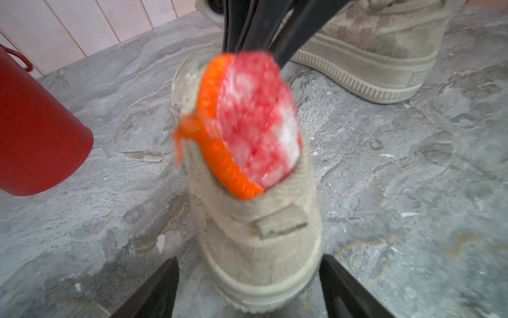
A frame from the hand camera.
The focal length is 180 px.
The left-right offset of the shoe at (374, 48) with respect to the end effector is 125 mm right.
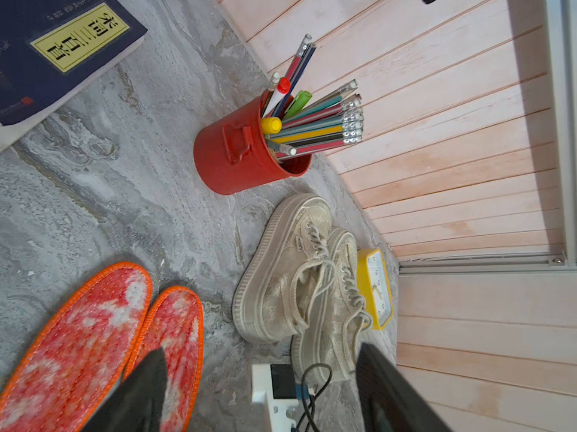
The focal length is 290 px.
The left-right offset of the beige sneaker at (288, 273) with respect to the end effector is 34 mm right.
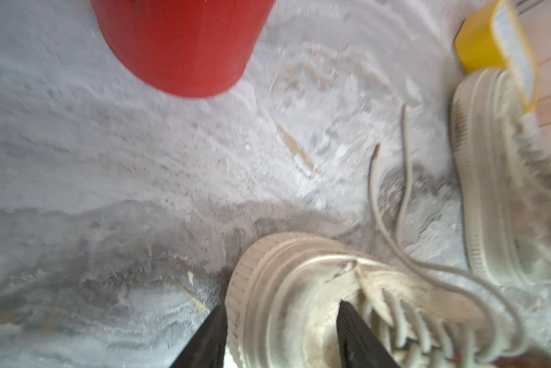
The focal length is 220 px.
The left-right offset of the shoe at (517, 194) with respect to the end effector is 246 mm right.
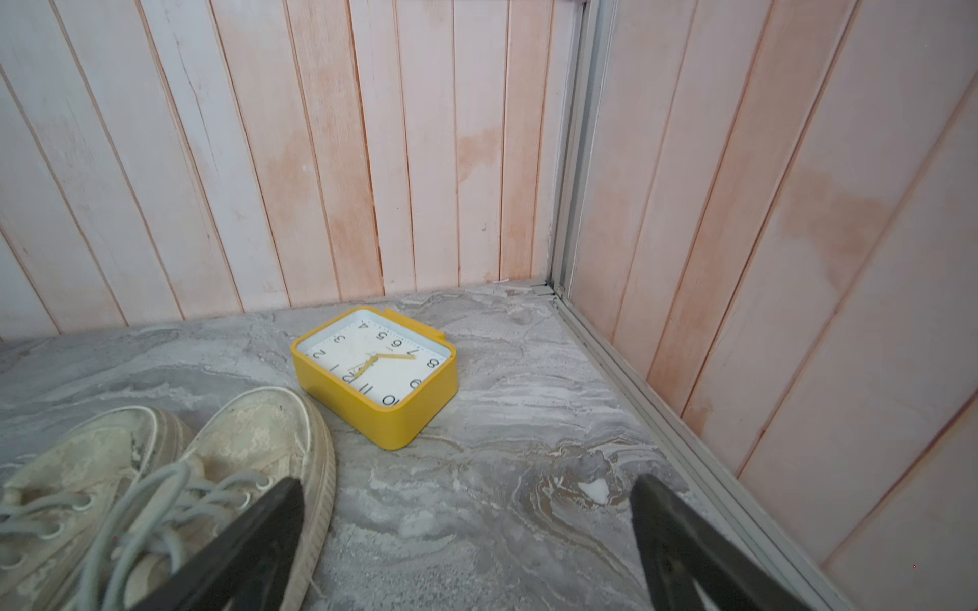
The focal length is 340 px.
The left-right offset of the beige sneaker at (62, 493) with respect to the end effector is 236 mm left.
